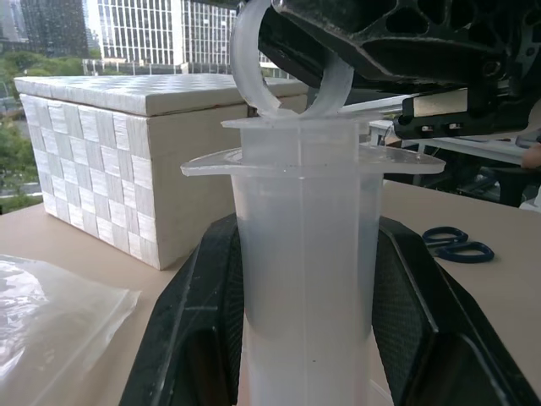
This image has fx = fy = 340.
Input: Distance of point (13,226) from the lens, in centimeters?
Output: 41.4 centimeters
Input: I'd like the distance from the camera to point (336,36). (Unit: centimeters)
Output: 6.3 centimeters
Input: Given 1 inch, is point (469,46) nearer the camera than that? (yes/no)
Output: no
